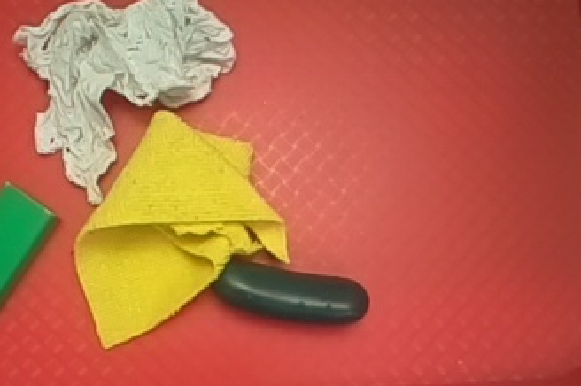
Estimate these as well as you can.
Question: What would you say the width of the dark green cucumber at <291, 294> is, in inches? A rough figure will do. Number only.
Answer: 1

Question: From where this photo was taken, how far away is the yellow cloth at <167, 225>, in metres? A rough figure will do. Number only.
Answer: 0.26

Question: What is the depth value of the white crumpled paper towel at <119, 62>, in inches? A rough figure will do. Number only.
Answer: 11

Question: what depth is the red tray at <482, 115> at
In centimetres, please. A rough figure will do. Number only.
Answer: 29

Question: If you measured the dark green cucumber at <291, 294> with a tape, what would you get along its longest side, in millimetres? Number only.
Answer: 69

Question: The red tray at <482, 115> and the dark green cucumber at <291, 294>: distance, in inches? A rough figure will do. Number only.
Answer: 5

